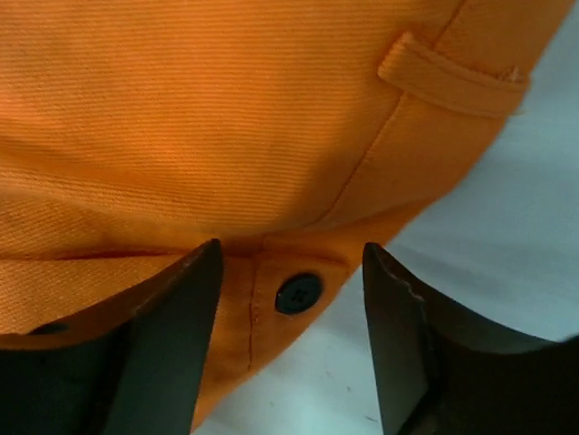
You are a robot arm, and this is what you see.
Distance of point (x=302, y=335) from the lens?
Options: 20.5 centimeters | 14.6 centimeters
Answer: 20.5 centimeters
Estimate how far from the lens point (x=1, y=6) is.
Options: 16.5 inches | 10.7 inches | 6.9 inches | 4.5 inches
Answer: 4.5 inches
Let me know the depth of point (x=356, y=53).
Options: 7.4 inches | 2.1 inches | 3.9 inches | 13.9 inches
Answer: 3.9 inches
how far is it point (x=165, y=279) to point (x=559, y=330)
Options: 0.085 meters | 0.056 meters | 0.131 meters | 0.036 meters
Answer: 0.131 meters
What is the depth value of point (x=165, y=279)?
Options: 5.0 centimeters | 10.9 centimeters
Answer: 10.9 centimeters
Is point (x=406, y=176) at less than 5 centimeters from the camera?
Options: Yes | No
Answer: No
